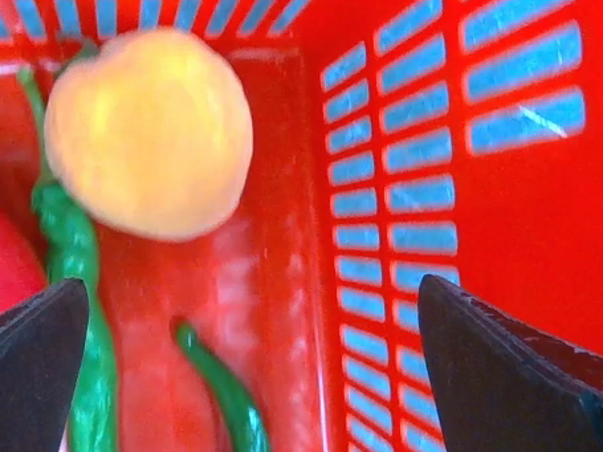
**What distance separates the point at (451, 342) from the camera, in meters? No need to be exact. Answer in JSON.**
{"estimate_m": 0.13}

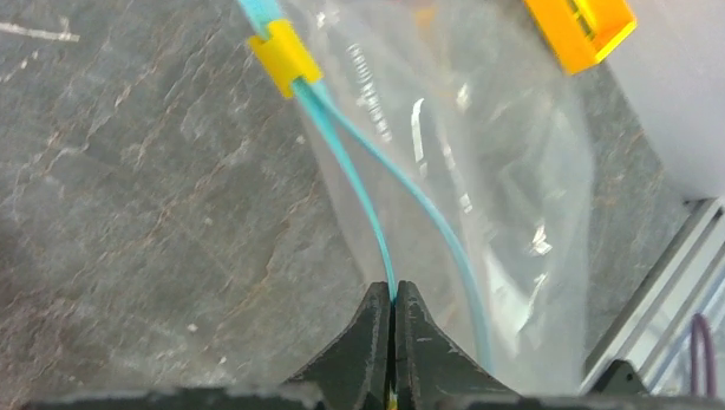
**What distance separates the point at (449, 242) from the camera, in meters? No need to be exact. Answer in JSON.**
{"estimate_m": 0.34}

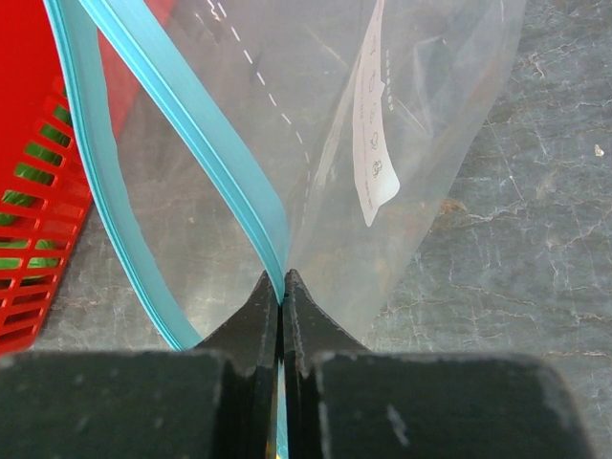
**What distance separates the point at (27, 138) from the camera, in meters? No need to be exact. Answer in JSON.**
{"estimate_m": 0.24}

